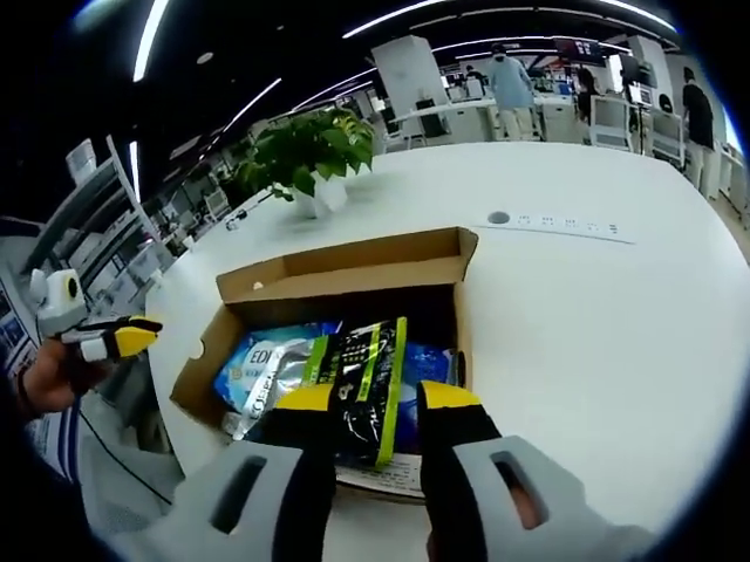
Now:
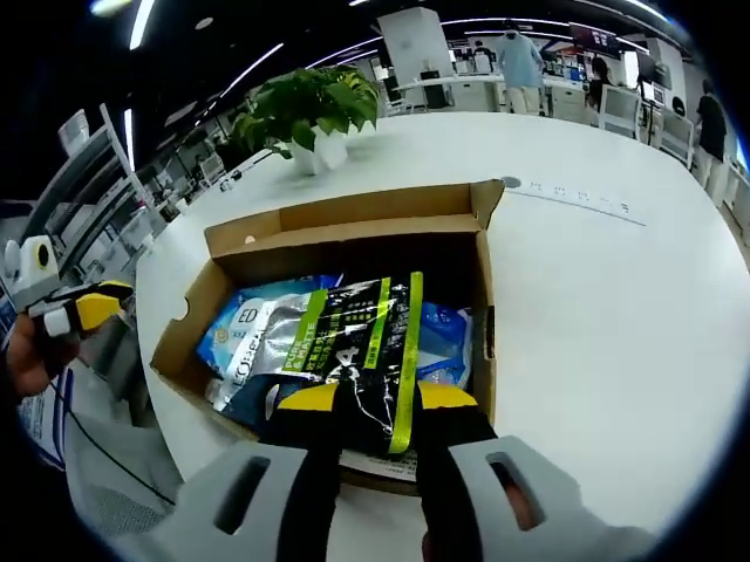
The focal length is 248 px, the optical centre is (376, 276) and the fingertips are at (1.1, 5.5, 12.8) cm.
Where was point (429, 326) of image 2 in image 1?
[415, 364]
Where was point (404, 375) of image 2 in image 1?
[389, 406]
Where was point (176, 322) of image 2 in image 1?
[193, 361]
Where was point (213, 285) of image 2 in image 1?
[226, 328]
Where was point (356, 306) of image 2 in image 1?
[352, 349]
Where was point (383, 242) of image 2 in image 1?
[374, 296]
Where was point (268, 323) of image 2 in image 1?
[279, 366]
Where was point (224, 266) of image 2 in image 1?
[235, 311]
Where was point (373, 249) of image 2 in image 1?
[366, 298]
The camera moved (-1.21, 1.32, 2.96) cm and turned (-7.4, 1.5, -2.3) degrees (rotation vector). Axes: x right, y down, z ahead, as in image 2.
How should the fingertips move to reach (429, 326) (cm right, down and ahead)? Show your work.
In image 1: (415, 364)
Lens distortion: small
With the camera's turn undone = (415, 364) rotated by (7.4, -1.5, 2.3) degrees = (404, 330)
Parallax in x = 404 − 429 = -25 px
Pixels from centre = 404 − 376 = 28 px
Depth = (focal length × move right − pixels from centre × move ahead) ÷ parallax = (248 × (-1.21) − 28 × 2.96) ÷ (-25) = (-300.08 − 82.88) ÷ (-25) = -382.96 ÷ (-25) = 15.3 cm
Right of the camera = (x − centre x) × depth ÷ focal length = (429 − 376) × 15.3 ÷ 248 = 3.3 cm
Down from the camera = (y − centre y) × depth ÷ focal length = (326 − 276) × 15.3 ÷ 248 = 3.1 cm
From the fingertips = (right, down, depth) − fingertips = (3.3, 3.1, 15.3) − (1.1, 5.5, 12.8) = (2.2, -2.4, 2.5) cm
Between the fingers? no
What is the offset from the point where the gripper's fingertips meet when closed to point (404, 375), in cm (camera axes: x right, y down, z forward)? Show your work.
In image 1: (389, 406)
Lens distortion: small
With the camera's turn undone = (389, 406) rotated by (7.4, -1.5, 2.3) degrees = (378, 368)
Parallax in x = 378 − 404 = -26 px
Pixels from centre = 378 − 376 = 2 px
Depth = (focal length × move right − pixels from centre × move ahead) ÷ parallax = (248 × (-1.21) − 2 × 2.96) ÷ (-26) = (-300.08 − 5.92) ÷ (-26) = -306 ÷ (-26) = 11.8 cm
Right of the camera ≈ 1.4 cm
Down from the camera ≈ 5.0 cm
From the fingertips = (right, down, depth) − fingertips = (1.4, 5.0, 11.8) − (1.1, 5.5, 12.8) = (0.3, -0.5, -1.0) cm
Between the fingers? yes
